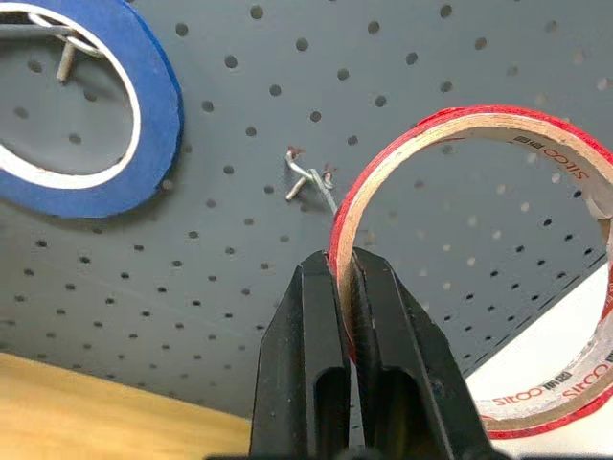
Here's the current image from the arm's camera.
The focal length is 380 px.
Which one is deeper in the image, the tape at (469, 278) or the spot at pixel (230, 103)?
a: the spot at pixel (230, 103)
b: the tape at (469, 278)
b: the tape at (469, 278)
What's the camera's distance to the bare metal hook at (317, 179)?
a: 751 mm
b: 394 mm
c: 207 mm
c: 207 mm
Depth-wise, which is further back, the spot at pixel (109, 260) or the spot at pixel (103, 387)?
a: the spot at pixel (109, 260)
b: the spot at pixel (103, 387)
b: the spot at pixel (103, 387)
